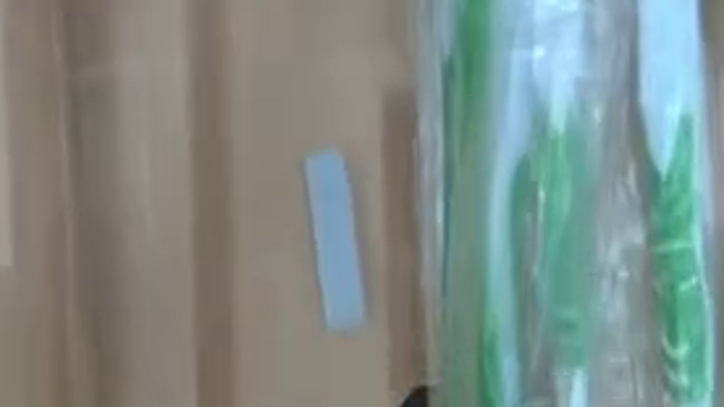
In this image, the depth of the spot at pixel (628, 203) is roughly 7 in.
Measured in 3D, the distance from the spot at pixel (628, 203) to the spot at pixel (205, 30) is 4 in.
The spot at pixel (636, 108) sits 7 in from the camera.
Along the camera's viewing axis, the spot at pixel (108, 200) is 8 in out.
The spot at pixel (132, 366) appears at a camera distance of 8 in.
